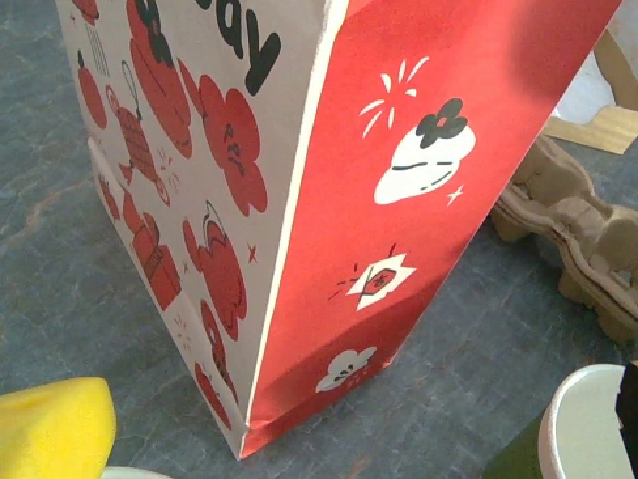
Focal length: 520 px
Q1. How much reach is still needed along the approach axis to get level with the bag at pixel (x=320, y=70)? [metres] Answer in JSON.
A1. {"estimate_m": 0.026}

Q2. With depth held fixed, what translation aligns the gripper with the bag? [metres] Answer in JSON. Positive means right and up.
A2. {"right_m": -0.008, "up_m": 0.052}

